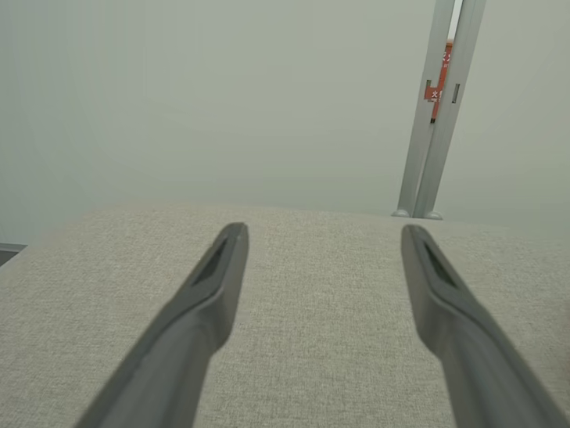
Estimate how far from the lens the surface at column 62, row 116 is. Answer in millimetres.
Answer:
Approximately 760 millimetres.
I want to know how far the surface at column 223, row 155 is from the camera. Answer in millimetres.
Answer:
Approximately 764 millimetres.
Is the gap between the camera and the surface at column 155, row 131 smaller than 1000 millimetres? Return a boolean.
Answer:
True
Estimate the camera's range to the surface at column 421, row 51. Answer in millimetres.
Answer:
Approximately 646 millimetres.
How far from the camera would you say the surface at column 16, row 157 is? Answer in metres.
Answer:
Approximately 0.808 metres.
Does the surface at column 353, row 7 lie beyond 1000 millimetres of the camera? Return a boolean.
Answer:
False
